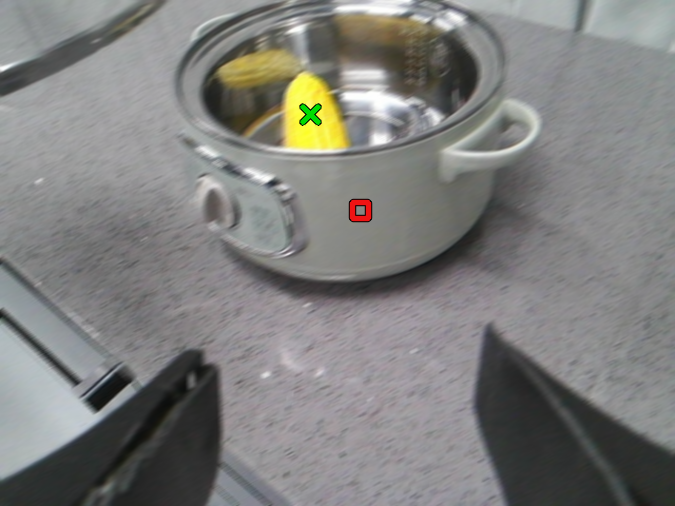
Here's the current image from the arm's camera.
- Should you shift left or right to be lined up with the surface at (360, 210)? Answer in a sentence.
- For alignment with the surface at (360, 210), the direction of travel is right.
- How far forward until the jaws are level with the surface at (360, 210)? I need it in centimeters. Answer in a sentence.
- Looking down the gripper's axis, the fingertips are behind the surface at (360, 210) by 21.5 centimeters.
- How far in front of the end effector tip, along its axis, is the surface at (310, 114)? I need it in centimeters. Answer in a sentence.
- The axial distance from the jaws to the surface at (310, 114) is 31.8 centimeters.
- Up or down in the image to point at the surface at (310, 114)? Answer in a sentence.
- For the fingers to point right at the surface at (310, 114), the wrist-cam view says move up.
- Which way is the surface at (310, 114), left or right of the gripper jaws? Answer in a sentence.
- In this image, the surface at (310, 114) sits on the gripper's left.
